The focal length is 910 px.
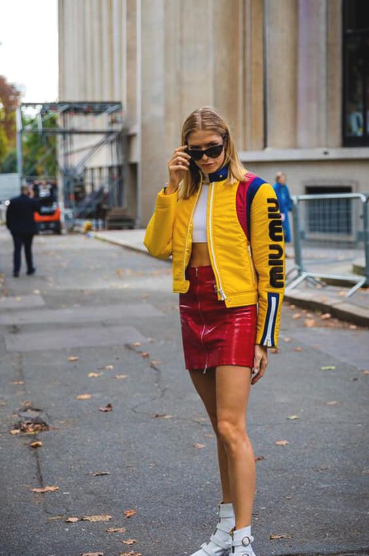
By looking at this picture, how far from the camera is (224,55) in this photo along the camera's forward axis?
33.7 metres

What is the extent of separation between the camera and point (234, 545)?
12.9 ft

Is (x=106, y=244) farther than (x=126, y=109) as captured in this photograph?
No

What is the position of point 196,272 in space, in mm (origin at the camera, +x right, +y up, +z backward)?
(54, 25, -4031)

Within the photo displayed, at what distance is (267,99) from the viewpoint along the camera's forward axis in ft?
92.8

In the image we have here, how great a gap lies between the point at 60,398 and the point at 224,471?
12.6 feet

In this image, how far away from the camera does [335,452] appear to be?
5.98 metres

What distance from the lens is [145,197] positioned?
39125 mm

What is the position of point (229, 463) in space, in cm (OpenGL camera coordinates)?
(20, -81, -395)

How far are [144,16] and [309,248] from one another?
25.4 meters

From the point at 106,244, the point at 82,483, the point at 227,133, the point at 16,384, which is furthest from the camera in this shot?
the point at 106,244

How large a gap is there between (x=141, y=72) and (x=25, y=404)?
1259 inches

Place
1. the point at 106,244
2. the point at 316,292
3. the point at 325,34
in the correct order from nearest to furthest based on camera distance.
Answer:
1. the point at 316,292
2. the point at 325,34
3. the point at 106,244

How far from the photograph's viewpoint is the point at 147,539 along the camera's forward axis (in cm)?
444

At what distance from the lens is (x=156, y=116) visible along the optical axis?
38.0m

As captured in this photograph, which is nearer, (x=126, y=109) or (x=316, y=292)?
(x=316, y=292)

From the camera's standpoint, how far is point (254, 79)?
31578 millimetres

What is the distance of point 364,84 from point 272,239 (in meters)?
23.8

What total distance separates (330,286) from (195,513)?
10603mm

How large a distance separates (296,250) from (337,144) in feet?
42.5

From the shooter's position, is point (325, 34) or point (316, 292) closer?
point (316, 292)

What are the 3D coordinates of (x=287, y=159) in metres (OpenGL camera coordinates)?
(3.12, 3.59, -27.45)

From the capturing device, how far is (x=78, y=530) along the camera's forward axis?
459 cm
